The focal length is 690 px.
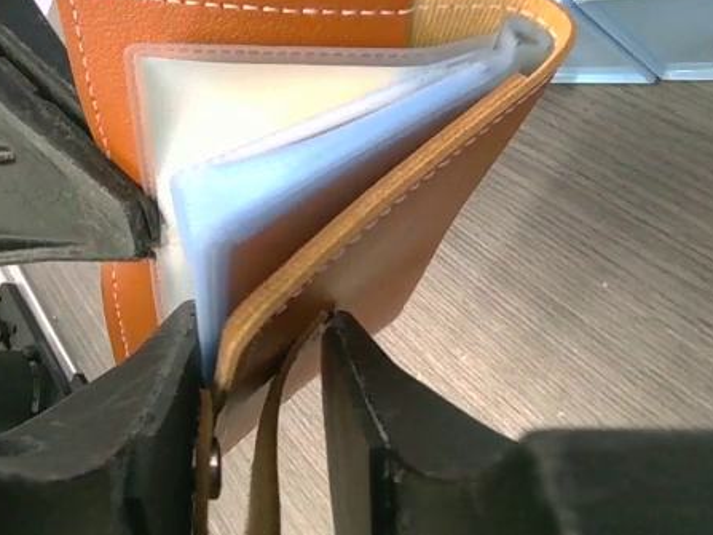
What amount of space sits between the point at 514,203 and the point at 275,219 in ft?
0.652

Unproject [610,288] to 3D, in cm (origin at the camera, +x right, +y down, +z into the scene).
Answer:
(8.9, 0.7, 25.5)

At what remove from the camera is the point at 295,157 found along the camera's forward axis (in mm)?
96

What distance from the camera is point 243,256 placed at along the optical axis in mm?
98

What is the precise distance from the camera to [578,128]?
267 mm

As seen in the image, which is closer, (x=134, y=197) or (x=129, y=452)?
(x=129, y=452)

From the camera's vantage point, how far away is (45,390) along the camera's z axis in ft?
1.538

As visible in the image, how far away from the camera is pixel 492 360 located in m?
0.280

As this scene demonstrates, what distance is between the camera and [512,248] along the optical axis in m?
0.279

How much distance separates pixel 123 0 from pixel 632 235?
204mm

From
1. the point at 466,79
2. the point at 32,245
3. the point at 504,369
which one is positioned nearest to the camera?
the point at 466,79

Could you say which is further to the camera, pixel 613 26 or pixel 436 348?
pixel 436 348

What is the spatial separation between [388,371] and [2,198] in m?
0.096

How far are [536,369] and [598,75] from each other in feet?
0.359

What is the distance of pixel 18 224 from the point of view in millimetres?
145

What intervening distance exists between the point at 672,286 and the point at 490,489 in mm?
222

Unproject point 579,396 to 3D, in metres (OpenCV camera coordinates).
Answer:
(0.079, 0.046, 0.258)

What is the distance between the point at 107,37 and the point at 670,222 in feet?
0.668

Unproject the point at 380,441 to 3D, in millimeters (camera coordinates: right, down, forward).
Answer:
(2, 19, 78)

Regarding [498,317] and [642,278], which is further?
[498,317]

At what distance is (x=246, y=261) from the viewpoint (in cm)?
9.9

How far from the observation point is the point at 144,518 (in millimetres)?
67

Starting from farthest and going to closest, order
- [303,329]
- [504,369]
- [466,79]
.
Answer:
[504,369]
[303,329]
[466,79]
